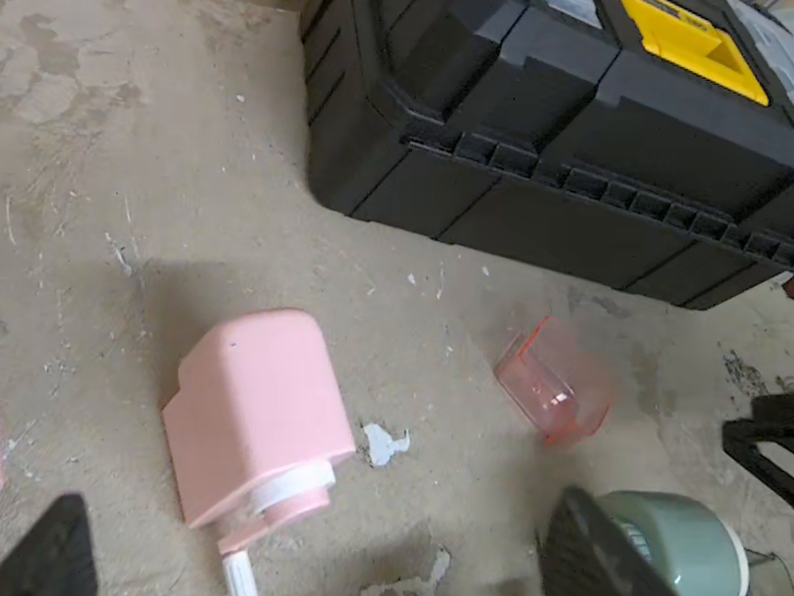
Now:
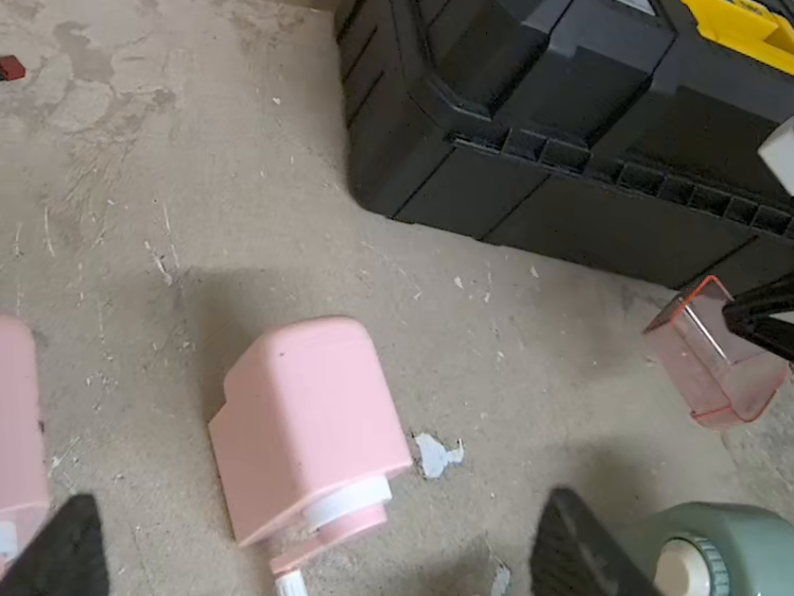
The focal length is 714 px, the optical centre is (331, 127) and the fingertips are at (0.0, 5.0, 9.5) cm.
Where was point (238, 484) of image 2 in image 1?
[189, 468]
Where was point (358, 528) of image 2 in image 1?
[302, 510]
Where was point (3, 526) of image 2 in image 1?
out of view
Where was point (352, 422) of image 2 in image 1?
[300, 411]
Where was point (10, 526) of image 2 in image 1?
out of view
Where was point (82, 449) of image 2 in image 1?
[37, 433]
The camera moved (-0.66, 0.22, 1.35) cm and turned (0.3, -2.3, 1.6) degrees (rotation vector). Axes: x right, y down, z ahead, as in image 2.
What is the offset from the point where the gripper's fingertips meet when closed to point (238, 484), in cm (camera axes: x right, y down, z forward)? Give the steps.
In image 1: (189, 468)
Lens distortion: small, but non-square pixels can throw off triangulation
Estimated depth ≈ 30.1 cm
Right of the camera ≈ -3.9 cm
Down from the camera ≈ 14.1 cm
Offset = (right, down, depth) − fingertips = (-3.9, 14.1, 30.1) − (0.0, 5.0, 9.5) = (-3.9, 9.1, 20.6) cm
If I closed now, would that point be between the fingertips? no
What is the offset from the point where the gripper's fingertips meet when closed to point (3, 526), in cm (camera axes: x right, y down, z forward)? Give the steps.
In image 1: out of view, so can't triangulate
Estimated depth ≈ 21.4 cm
Right of the camera ≈ -9.9 cm
Down from the camera ≈ 11.2 cm
Offset = (right, down, depth) − fingertips = (-9.9, 11.2, 21.4) − (0.0, 5.0, 9.5) = (-9.9, 6.2, 11.9) cm
If I closed now, would that point be between the fingertips? no
